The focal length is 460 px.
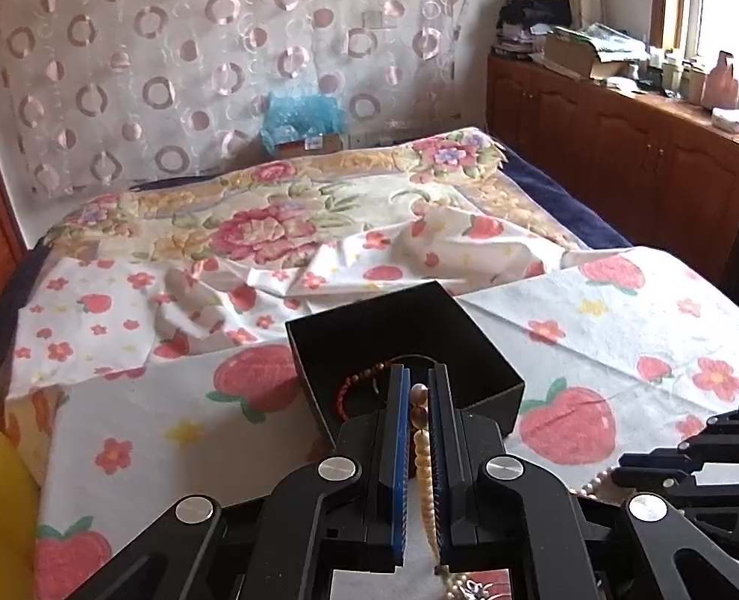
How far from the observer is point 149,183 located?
53.43 inches

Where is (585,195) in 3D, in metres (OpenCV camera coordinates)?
(0.882, -0.424, 1.701)

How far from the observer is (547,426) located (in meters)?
0.314

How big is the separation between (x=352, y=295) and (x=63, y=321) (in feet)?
1.947

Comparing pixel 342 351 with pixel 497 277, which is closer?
pixel 342 351

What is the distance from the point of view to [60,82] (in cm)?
150.8

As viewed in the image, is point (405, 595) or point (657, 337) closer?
point (405, 595)

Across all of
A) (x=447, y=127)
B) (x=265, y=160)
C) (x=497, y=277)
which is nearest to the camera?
(x=497, y=277)

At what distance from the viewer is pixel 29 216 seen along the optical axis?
5.795ft

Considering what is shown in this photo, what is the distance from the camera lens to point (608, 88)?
140.5 centimetres

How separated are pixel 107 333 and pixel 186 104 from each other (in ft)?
4.557

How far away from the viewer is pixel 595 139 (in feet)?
5.103

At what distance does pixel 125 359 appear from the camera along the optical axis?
2.408ft

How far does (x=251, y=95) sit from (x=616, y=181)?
1.586 metres

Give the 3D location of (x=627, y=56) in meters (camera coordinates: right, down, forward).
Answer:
(0.998, -0.953, 1.410)

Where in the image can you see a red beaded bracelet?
(356, 380)

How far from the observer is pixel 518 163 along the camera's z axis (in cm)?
135.1

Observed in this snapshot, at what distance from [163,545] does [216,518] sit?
0.011 metres

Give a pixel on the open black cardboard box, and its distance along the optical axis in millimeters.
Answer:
(405, 345), 379 millimeters
